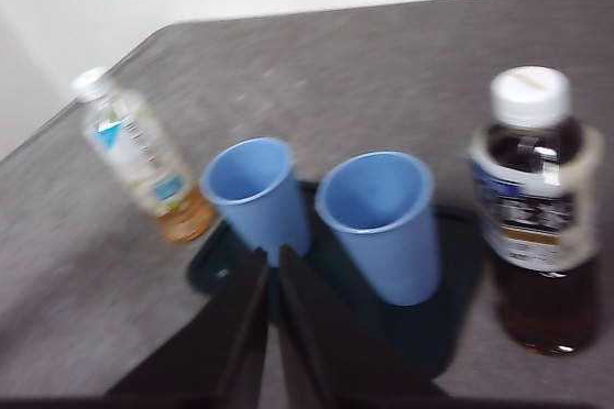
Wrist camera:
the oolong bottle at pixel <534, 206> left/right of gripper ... right
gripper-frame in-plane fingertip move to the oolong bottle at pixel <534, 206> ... right 129 millimetres; down 46 millimetres
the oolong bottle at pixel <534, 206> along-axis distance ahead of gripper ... 114 millimetres
